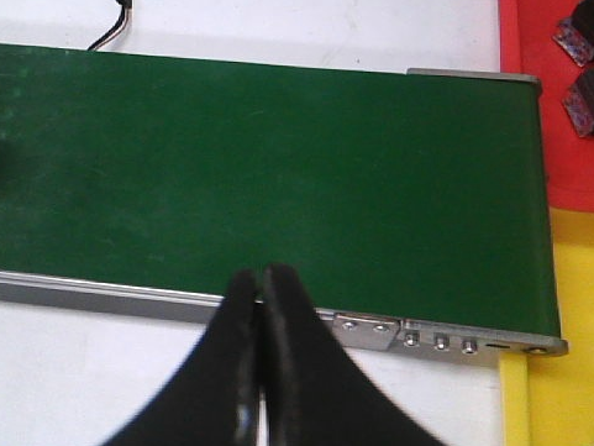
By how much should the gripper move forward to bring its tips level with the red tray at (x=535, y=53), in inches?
13.9in
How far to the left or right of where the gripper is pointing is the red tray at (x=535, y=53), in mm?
right: 198mm
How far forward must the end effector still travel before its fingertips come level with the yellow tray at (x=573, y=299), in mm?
216mm
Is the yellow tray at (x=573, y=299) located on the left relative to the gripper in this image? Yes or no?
no
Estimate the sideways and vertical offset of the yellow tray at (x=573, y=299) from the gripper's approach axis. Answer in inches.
right: 7.2in, down: 5.6in
